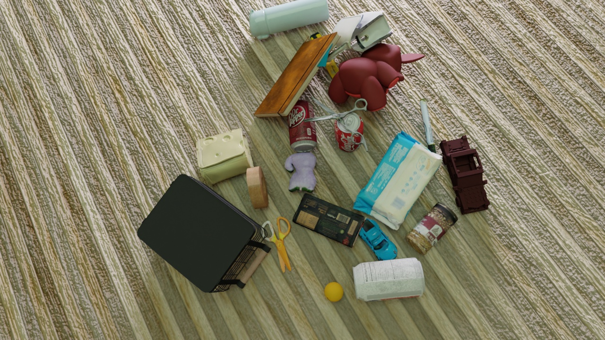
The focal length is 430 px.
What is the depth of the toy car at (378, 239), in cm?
93.5
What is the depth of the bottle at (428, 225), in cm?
91.8
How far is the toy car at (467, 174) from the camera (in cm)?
94.4
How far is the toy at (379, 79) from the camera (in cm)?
101.1
